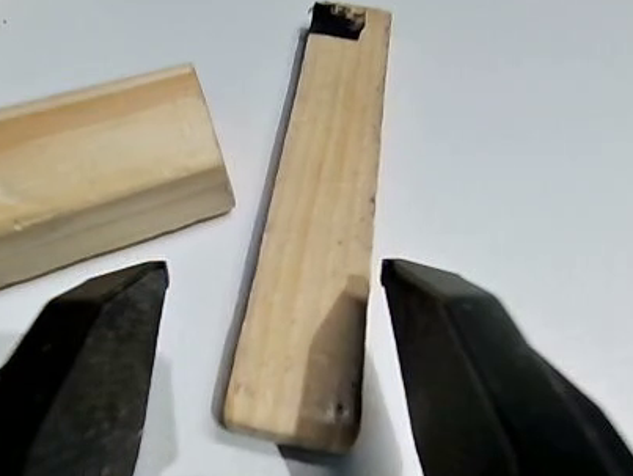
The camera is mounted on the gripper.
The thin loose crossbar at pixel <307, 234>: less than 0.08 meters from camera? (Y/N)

N

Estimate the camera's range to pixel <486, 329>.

approx. 6.9 centimeters

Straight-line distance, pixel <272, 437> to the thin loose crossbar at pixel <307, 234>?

approx. 4.7 centimeters

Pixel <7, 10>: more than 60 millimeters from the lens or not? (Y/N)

Y

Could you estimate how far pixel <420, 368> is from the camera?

approx. 7.9 centimeters

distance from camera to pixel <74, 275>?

approx. 11.6 centimeters

